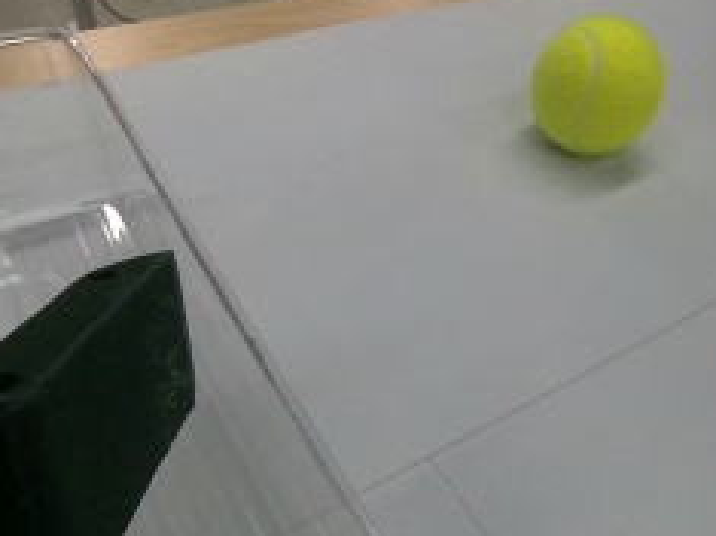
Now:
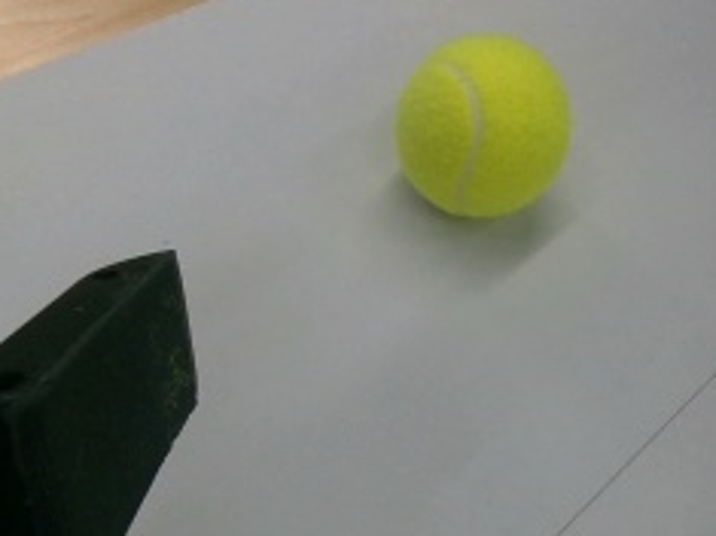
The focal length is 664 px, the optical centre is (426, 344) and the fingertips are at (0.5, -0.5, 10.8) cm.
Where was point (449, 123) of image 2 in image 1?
[575, 65]
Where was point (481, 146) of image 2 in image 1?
[597, 82]
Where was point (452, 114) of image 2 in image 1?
[578, 58]
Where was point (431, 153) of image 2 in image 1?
[558, 89]
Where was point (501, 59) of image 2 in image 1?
[618, 26]
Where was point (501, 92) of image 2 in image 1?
[615, 46]
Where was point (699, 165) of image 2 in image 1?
out of view
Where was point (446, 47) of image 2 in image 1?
[579, 20]
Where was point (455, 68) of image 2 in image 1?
[583, 31]
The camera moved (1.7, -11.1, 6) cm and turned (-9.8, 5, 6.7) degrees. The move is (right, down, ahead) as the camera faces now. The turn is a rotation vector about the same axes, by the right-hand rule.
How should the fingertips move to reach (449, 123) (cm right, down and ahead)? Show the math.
Same point in image 1: (575, 65)
Lens distortion: small
With the camera's turn undone = (575, 65) rotated by (9.8, -5, -6.7) degrees = (483, -89)
Disparity in y = -89 - 123 = -212 px
Pixels from centre = -89 - 344 = -433 px
Depth = (focal length × move down - pixels from centre × move ahead) / disparity = (664 × (-11.1) - (-433) × 6) / (-212) = (-7370.4 - (-2598)) / (-212) = -4772.4 / (-212) = 22.5 cm
Right of the camera = (x - centre x) × depth / focal length = (449 - 426) × 22.5 / 664 = 0.8 cm
Down from the camera = (y - centre y) × depth / focal length = (123 - 344) × 22.5 / 664 = -7.5 cm
Offset = (right, down, depth) - fingertips = (0.8, -7.5, 22.5) - (0.5, -0.5, 10.8) = (0.3, -7.0, 11.7) cm
Between the fingers? no
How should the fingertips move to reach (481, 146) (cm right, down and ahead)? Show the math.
Same point in image 1: (597, 82)
Lens distortion: small
With the camera's turn undone = (597, 82) rotated by (9.8, -5, -6.7) degrees = (508, -71)
Disparity in y = -71 - 146 = -217 px
Pixels from centre = -71 - 344 = -415 px
Depth = (focal length × move down - pixels from centre × move ahead) / disparity = (664 × (-11.1) - (-415) × 6) / (-217) = (-7370.4 - (-2490)) / (-217) = -4880.4 / (-217) = 22.5 cm
Right of the camera = (x - centre x) × depth / focal length = (481 - 426) × 22.5 / 664 = 1.9 cm
Down from the camera = (y - centre y) × depth / focal length = (146 - 344) × 22.5 / 664 = -6.7 cm
Offset = (right, down, depth) - fingertips = (1.9, -6.7, 22.5) - (0.5, -0.5, 10.8) = (1.4, -6.2, 11.7) cm
Between the fingers? no
